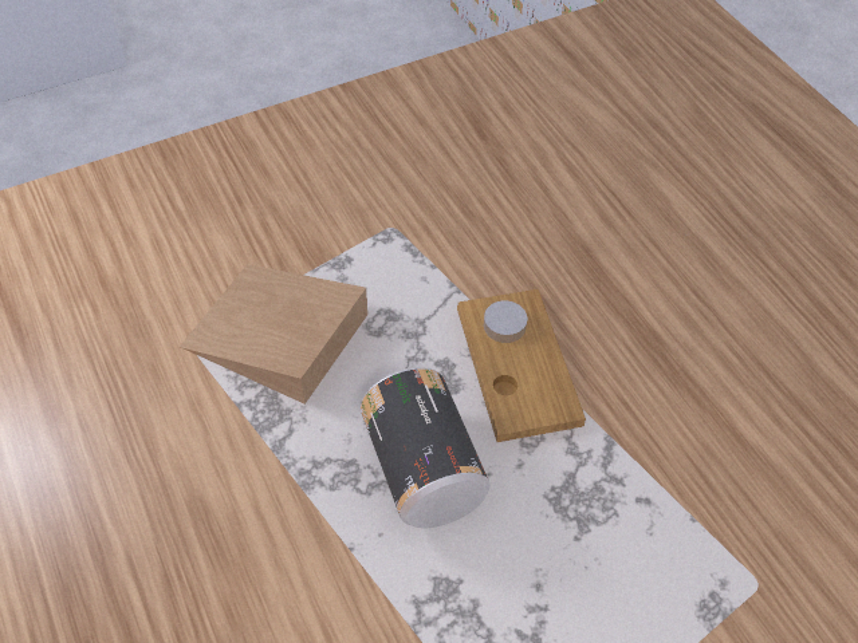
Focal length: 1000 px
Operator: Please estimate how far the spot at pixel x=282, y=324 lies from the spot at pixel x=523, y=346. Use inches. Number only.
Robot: 8
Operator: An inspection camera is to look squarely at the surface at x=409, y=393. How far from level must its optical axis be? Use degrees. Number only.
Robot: 88
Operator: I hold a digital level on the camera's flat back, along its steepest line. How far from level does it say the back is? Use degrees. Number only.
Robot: 37
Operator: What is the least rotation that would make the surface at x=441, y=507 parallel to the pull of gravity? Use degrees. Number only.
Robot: 0
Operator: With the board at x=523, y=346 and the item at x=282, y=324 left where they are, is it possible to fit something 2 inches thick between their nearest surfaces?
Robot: Yes
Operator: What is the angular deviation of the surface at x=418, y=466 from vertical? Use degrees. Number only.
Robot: 64
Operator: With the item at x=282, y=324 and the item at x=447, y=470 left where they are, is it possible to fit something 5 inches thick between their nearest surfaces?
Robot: No
